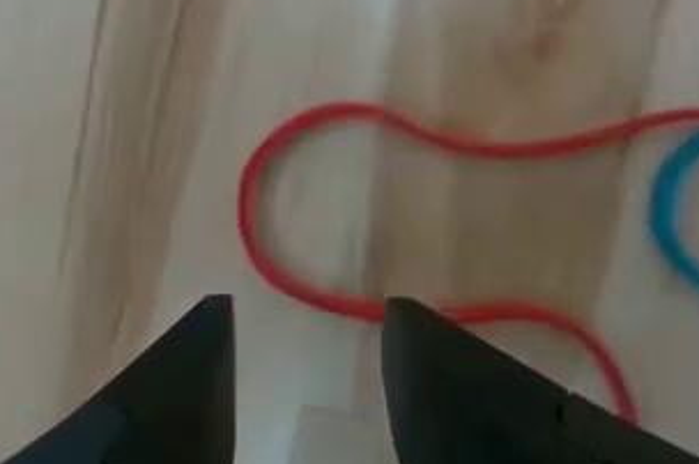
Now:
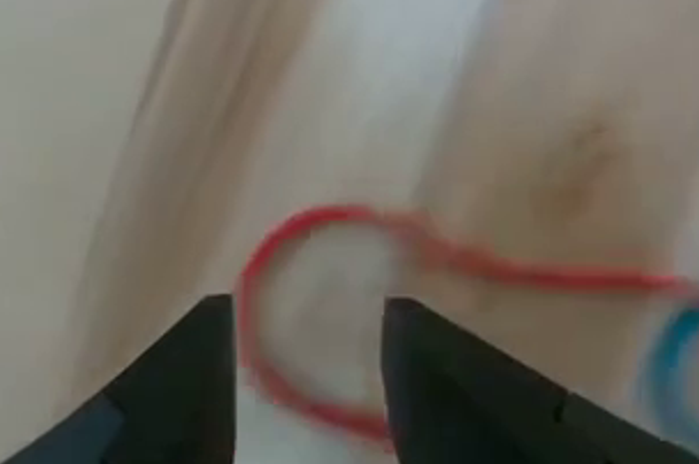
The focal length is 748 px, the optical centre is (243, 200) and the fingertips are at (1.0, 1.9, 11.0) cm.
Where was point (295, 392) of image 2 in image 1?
[298, 286]
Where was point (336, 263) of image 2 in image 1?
[322, 159]
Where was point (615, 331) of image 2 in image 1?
[606, 180]
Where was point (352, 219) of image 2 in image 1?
[333, 118]
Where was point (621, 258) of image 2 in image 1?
[604, 112]
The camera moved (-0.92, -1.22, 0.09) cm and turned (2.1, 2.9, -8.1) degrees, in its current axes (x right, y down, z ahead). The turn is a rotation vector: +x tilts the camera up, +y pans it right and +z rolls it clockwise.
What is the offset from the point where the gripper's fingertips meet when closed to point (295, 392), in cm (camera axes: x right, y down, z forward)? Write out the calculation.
In image 1: (298, 286)
Lens distortion: small
With the camera's turn undone = (298, 286) rotated by (-2.1, -2.9, 8.1) degrees = (246, 318)
Disparity in y = 318 − 392 = -74 px
Pixels from centre = 318 − 200 = 118 px
Depth = (focal length × move down − pixels from centre × move ahead) ÷ disparity = (748 × (-1.22) − 118 × 0.09) ÷ (-74) = (-912.56 − 10.62) ÷ (-74) = -923.18 ÷ (-74) = 12.5 cm
Right of the camera = (x − centre x) × depth ÷ focal length = (295 − 243) × 12.5 ÷ 748 = 0.9 cm
Down from the camera = (y − centre y) × depth ÷ focal length = (392 − 200) × 12.5 ÷ 748 = 3.2 cm
From the fingertips = (right, down, depth) − fingertips = (0.9, 3.2, 12.5) − (1.0, 1.9, 11.0) = (-0.1, 1.3, 1.5) cm
Between the fingers? maybe
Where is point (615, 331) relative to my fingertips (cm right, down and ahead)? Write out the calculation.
In image 1: (606, 180)
Lens distortion: small
With the camera's turn undone = (606, 180) rotated by (-2.1, -2.9, 8.1) degrees = (558, 255)
Disparity in y = 255 − 331 = -76 px
Pixels from centre = 255 − 200 = 55 px
Depth = (focal length × move down − pixels from centre × move ahead) ÷ disparity = (748 × (-1.22) − 55 × 0.09) ÷ (-76) = (-912.56 − 4.95) ÷ (-76) = -917.51 ÷ (-76) = 12.1 cm
Right of the camera = (x − centre x) × depth ÷ focal length = (615 − 243) × 12.1 ÷ 748 = 6.0 cm
Down from the camera = (y − centre y) × depth ÷ focal length = (331 − 200) × 12.1 ÷ 748 = 2.1 cm
From the fingertips = (right, down, depth) − fingertips = (6.0, 2.1, 12.1) − (1.0, 1.9, 11.0) = (5.0, 0.2, 1.1) cm
Between the fingers? no
